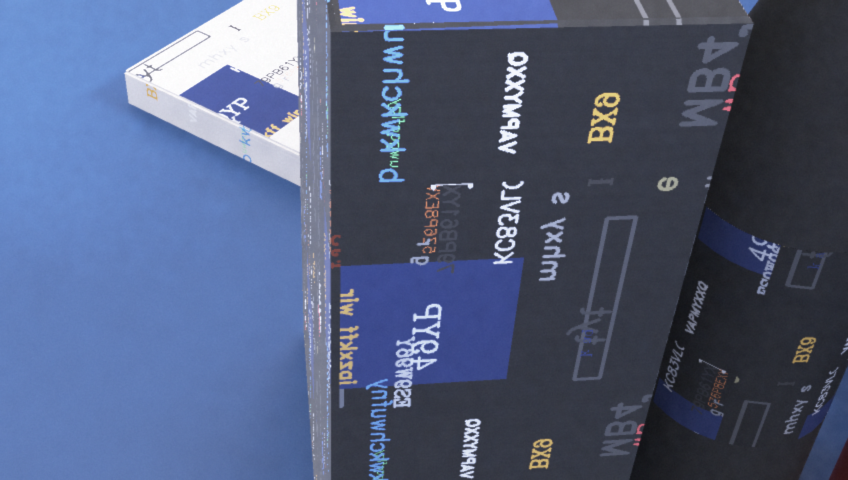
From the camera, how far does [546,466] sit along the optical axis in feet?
0.805

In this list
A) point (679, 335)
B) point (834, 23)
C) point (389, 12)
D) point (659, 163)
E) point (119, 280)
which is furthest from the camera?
point (119, 280)

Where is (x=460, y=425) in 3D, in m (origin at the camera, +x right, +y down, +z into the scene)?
(0.007, 0.037, 0.233)

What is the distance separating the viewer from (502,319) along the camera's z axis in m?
0.214

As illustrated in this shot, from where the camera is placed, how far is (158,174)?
479 millimetres

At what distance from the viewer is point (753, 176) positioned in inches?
11.02

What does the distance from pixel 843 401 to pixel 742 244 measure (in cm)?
14.1

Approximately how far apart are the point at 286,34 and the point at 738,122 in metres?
0.299

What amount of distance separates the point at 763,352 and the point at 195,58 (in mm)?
302

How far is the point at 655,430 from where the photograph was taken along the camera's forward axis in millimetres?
350

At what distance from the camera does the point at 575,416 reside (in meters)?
0.236

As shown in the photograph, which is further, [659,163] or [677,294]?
[677,294]

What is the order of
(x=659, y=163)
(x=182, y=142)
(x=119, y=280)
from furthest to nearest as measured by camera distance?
(x=182, y=142), (x=119, y=280), (x=659, y=163)

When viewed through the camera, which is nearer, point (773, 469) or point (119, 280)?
point (773, 469)

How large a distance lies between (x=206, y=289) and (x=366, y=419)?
0.700 feet

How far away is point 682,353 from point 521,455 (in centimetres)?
10.0

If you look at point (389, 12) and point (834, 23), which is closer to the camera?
point (389, 12)

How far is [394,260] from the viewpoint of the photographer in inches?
7.91

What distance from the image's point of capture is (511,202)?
19.6 centimetres

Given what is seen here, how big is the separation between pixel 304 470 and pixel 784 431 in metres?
0.147

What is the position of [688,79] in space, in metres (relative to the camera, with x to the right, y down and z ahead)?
(0.042, -0.025, 0.183)

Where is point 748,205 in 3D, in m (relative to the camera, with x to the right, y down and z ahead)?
(0.080, -0.008, 0.285)

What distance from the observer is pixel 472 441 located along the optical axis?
237 mm
